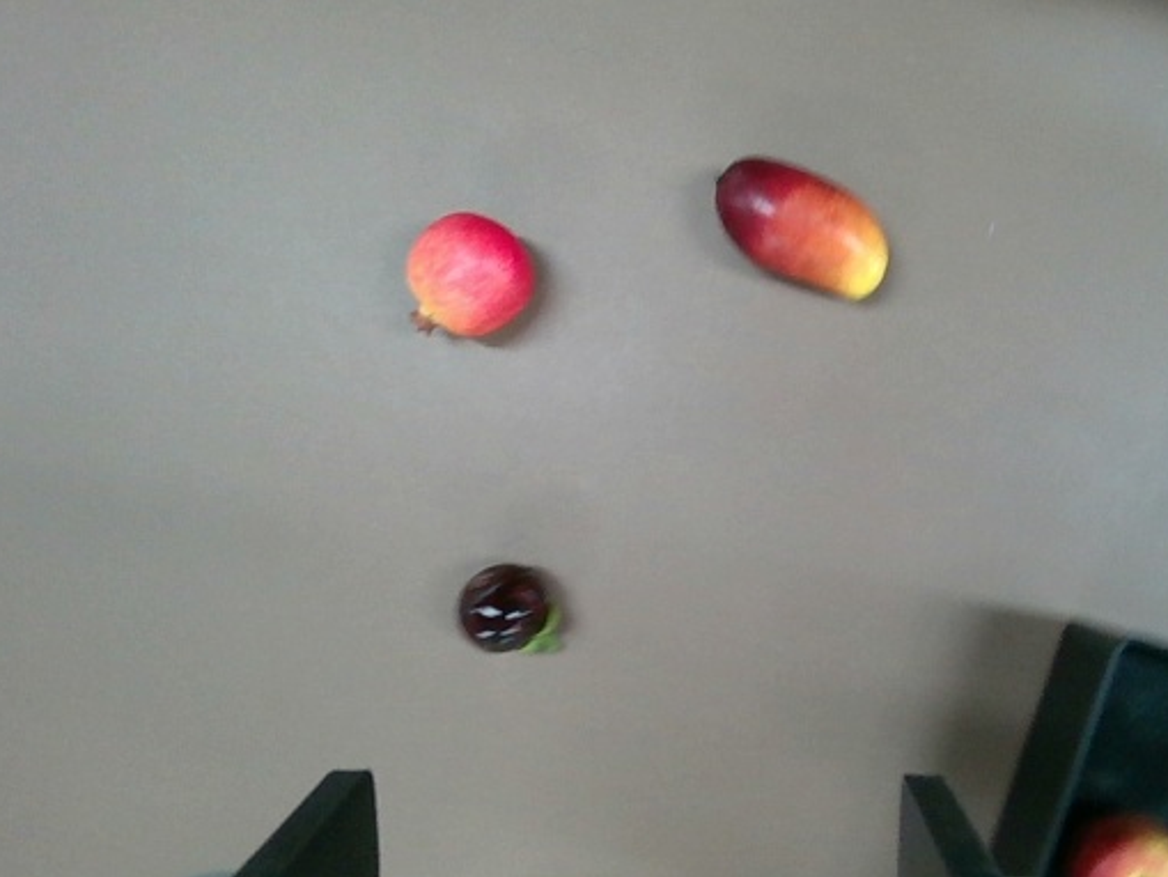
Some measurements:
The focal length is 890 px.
Rejecting the object shown higher in the frame, which of the apple at (1132, 864) or the red fruit at (469, 269) would be chosen?
the apple
If someone at the camera is told to take the rightmost of the two, which do they pick, the red fruit at (469, 269) or the apple at (1132, 864)?
the apple
Which direction, left or right, would a camera pan that heads toward the apple at (1132, 864)?
right
